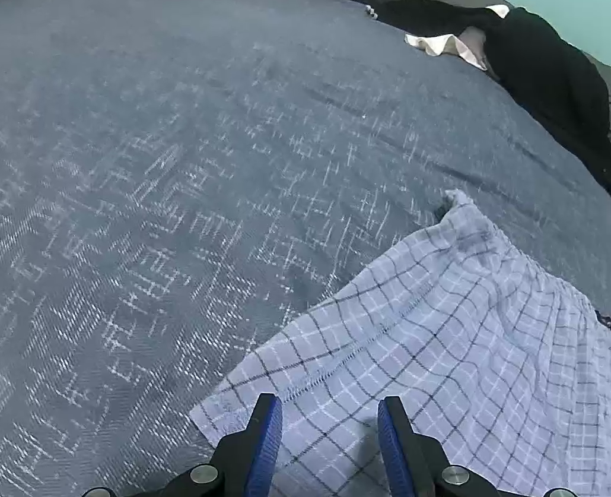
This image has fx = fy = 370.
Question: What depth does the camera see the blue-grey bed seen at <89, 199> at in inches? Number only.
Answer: 6.3

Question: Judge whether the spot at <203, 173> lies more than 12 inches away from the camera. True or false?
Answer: false

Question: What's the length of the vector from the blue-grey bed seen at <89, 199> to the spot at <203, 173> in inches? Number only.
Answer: 2.5

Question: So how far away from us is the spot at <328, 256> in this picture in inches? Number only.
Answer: 7.1

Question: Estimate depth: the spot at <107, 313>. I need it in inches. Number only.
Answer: 5.1

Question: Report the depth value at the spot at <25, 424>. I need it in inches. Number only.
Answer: 3.6

